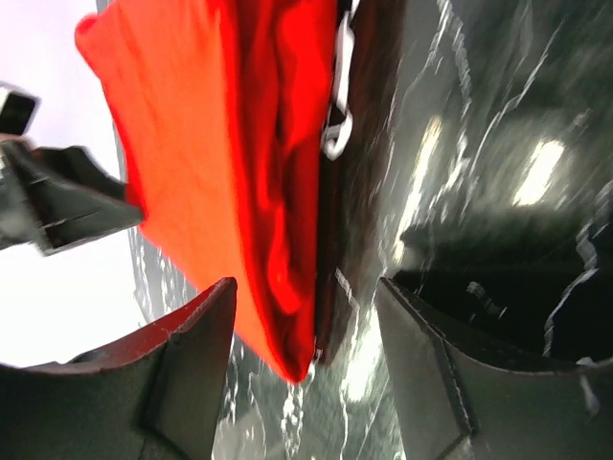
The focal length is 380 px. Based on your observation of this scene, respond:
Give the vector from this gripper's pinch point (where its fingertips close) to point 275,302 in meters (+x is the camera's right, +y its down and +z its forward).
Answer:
(-0.015, 0.013, 0.028)

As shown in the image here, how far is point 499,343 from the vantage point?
0.082 metres

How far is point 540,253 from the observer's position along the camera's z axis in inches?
3.91

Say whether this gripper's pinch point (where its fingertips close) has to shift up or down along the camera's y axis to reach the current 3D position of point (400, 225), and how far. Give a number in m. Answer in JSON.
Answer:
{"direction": "up", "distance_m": 0.022}

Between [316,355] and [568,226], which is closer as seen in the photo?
[568,226]

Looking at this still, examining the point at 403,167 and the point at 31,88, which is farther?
the point at 31,88

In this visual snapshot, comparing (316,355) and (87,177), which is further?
(87,177)

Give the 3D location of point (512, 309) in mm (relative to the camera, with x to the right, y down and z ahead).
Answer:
(59, 22, 109)

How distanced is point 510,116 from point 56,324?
902 mm

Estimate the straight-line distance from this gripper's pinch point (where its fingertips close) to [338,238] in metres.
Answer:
0.031

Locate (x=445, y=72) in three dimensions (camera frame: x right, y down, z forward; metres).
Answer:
(0.040, -0.048, 0.111)

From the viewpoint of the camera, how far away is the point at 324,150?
0.165 metres

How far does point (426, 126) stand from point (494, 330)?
0.222 feet

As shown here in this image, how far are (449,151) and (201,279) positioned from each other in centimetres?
21.0

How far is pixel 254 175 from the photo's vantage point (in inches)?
5.83

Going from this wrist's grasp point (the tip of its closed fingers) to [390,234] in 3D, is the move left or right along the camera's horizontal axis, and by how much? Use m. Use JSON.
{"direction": "right", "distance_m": 0.032}

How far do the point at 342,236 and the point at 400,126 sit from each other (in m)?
0.057

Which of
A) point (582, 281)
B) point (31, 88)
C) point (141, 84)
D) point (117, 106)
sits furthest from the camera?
point (31, 88)

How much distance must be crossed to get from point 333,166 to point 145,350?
0.362ft

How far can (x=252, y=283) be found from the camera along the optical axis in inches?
6.61

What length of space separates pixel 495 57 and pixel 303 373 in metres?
0.168

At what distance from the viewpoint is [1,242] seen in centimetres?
34.8

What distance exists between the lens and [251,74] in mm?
139

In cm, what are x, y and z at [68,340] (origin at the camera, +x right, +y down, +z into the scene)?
(-51.9, 22.8, 79.5)

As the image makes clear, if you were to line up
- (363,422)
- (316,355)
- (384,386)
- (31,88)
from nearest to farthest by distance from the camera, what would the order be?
(384,386) → (363,422) → (316,355) → (31,88)

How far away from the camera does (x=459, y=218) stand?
0.385 ft

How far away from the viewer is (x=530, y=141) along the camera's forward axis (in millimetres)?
96
